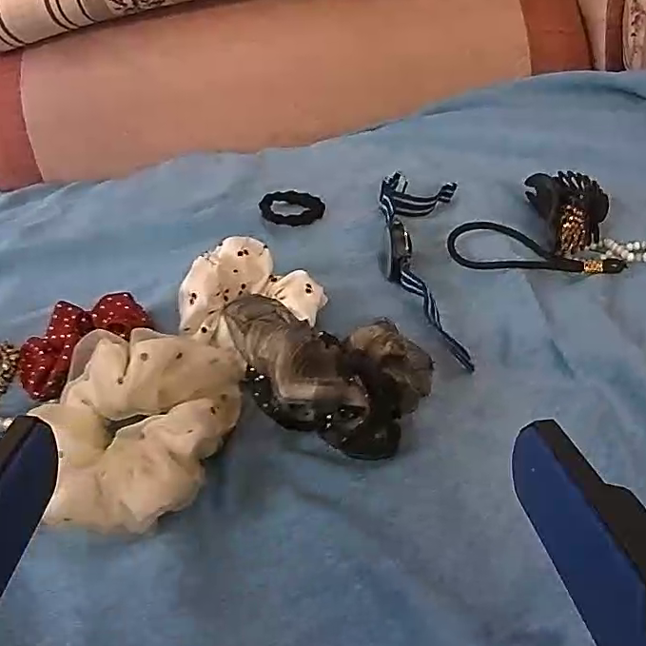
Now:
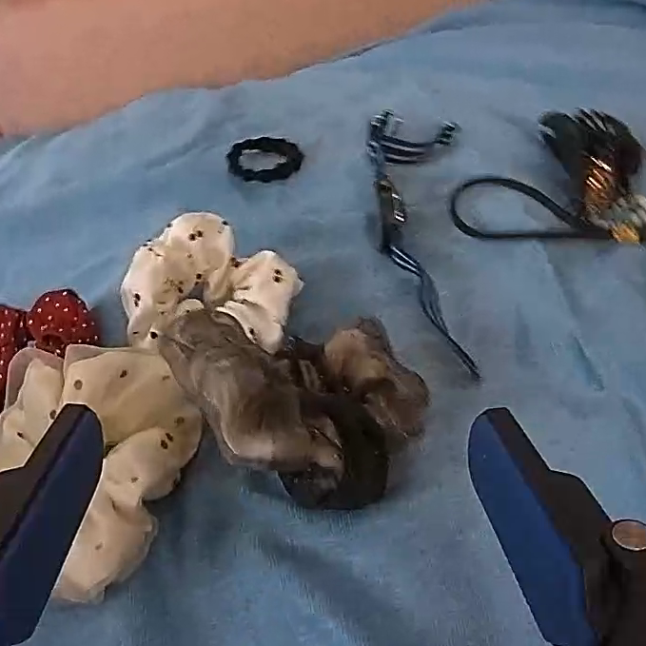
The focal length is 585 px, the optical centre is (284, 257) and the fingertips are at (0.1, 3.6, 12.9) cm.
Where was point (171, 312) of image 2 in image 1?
[222, 310]
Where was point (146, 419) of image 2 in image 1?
[197, 391]
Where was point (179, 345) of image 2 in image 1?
[234, 325]
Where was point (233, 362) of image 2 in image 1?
[284, 329]
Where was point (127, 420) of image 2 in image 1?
[181, 391]
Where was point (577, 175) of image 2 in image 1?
[554, 222]
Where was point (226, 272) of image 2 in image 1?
[265, 285]
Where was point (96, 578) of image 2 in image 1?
[151, 510]
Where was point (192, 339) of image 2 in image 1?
[249, 316]
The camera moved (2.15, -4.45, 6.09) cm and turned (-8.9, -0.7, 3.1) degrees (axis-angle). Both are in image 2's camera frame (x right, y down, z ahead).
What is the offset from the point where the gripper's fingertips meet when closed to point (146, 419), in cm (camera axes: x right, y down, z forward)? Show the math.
Same point in image 1: (197, 391)
Lens distortion: small
Corrected for the turn = (197, 391) rotated by (8.9, 0.7, -3.1) degrees = (211, 302)
Shift in y = 302 - 419 = -117 px
Pixels from centre = 302 - 257 = 45 px
Depth = (focal length * move down - pixels from centre * move ahead) / shift = (585 * (-4.45) - 45 * 6.09) / (-117) = (-2603.25 - 274.05) / (-117) = -2877.3 / (-117) = 24.6 cm
Right of the camera: about -6.1 cm
Down from the camera: about 7.1 cm
From the fingertips = (right, down, depth) - fingertips = (-6.1, 7.1, 24.6) - (0.1, 3.6, 12.9) = (-6.2, 3.5, 11.7) cm
Is that point where the fingertips would close? no
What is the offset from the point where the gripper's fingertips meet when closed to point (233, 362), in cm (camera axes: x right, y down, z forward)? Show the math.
Same point in image 1: (284, 329)
Lens distortion: small
Corrected for the turn = (284, 329) rotated by (8.9, 0.7, -3.1) degrees = (293, 238)
Shift in y = 238 - 362 = -124 px
Pixels from centre = 238 - 257 = -19 px
Depth = (focal length * move down - pixels from centre * move ahead) / shift = (585 * (-4.45) - (-19) * 6.09) / (-124) = (-2603.25 - (-115.71)) / (-124) = -2487.54 / (-124) = 20.1 cm
Right of the camera = (x - centre x) * depth / focal length = (233 - 284) * 20.1 / 585 = -1.8 cm
Down from the camera = (y - centre y) * depth / focal length = (362 - 257) * 20.1 / 585 = 3.6 cm
From the fingertips = (right, down, depth) - fingertips = (-1.8, 3.6, 20.1) - (0.1, 3.6, 12.9) = (-1.9, 0.0, 7.2) cm
Is that point where the fingertips would close? no
